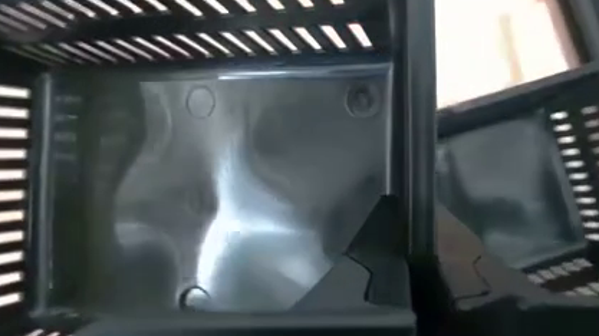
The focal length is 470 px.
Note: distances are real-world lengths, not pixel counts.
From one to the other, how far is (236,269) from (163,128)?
0.053 meters

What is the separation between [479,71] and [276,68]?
158mm

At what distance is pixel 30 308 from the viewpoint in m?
0.174

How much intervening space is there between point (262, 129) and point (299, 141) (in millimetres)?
13

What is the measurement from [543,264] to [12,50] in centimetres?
26.0

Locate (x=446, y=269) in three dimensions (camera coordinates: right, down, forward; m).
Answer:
(0.022, 0.015, 0.069)

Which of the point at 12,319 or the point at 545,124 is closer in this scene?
the point at 12,319

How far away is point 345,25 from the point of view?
4.77 inches

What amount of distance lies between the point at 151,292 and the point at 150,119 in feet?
0.188

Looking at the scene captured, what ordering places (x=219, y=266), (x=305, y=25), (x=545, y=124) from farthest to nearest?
(x=545, y=124), (x=219, y=266), (x=305, y=25)

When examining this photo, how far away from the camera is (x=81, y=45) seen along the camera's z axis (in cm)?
14.9

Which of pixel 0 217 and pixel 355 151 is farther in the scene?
pixel 0 217

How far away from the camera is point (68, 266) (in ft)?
0.565

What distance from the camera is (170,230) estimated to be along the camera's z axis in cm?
16.1

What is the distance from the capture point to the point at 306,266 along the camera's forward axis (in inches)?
5.78

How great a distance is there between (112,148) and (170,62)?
36 mm

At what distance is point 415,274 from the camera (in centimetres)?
7.6

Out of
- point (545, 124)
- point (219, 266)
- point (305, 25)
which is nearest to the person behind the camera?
point (305, 25)

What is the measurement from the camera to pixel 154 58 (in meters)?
0.156

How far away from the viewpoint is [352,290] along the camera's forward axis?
0.064 meters

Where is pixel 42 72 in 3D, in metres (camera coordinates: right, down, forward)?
(-0.090, -0.034, 0.172)

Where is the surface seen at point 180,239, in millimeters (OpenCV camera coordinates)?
(-38, 23, 160)

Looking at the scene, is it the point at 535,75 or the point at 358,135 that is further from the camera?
the point at 535,75
